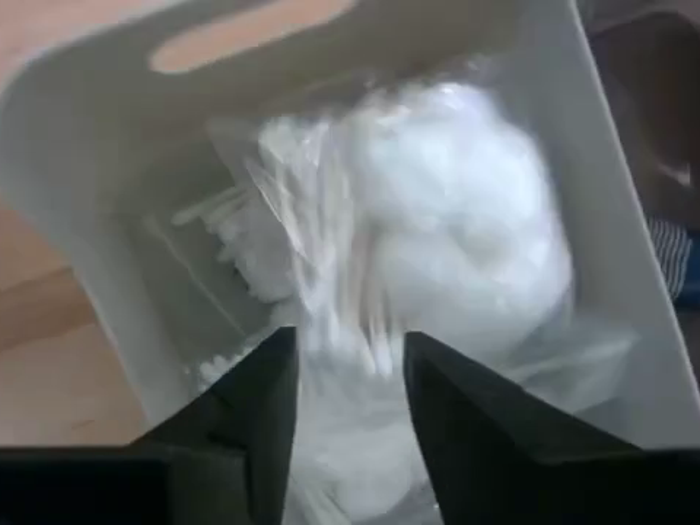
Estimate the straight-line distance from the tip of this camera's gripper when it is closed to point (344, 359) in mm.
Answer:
12

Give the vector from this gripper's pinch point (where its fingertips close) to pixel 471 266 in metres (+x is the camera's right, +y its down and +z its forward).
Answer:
(0.030, -0.019, 0.011)

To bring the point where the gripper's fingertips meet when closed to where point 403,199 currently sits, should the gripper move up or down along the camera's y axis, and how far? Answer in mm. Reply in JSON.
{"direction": "up", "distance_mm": 36}

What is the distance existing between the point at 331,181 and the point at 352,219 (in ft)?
0.036

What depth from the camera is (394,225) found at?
120mm

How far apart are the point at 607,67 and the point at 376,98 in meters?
0.141

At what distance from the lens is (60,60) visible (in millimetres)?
92

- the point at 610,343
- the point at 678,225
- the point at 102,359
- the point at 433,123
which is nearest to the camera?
the point at 433,123

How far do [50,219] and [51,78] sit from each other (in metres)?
0.032

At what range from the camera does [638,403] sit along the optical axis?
0.502ft

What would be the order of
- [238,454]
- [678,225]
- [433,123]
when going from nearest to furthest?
[238,454] → [433,123] → [678,225]

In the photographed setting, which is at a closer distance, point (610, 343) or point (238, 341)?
point (610, 343)

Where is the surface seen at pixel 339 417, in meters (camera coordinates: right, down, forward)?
(-0.004, 0.046, 0.141)

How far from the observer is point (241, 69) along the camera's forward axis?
13.6 cm

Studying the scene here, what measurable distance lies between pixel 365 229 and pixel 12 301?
0.132 m

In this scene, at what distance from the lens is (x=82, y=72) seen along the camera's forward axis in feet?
0.319

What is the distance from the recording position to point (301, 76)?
0.508 feet

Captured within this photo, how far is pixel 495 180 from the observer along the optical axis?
4.81 inches

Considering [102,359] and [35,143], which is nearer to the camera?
[35,143]

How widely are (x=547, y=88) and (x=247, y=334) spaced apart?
0.127 metres

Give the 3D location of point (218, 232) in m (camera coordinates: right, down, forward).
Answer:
(-0.048, -0.011, 0.168)

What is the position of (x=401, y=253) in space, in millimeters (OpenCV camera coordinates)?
(13, -2, 119)

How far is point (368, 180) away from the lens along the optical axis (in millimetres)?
119

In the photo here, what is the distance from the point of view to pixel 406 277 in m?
0.119

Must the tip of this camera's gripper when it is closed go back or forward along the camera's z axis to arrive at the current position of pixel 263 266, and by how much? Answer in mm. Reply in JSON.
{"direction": "forward", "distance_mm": 41}

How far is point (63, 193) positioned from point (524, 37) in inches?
5.05

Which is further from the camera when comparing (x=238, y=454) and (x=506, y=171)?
(x=506, y=171)
